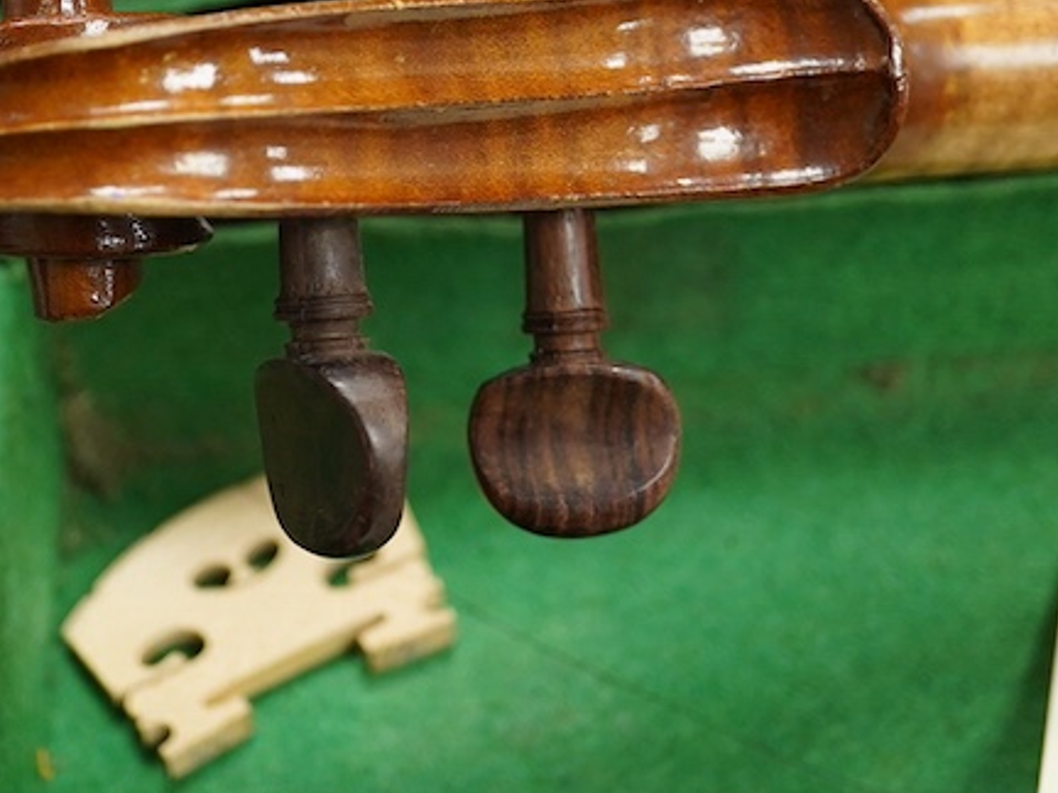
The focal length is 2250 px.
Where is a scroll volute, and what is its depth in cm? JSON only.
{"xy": [67, 238], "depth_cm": 22.2}
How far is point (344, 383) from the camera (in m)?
0.23
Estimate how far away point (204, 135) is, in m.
0.22
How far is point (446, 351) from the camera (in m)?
0.35
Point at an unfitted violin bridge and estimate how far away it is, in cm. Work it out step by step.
Pixel: (246, 620)
Edge pixels: (74, 654), (437, 576)
Apparent size = sqrt((437 - 74)**2 + (654 - 576)**2) = 371 px
Actual size ~ 5.4 cm
Depth = focal length * actual size / apparent size = 2250 * 5.4 / 371 = 32.7 cm
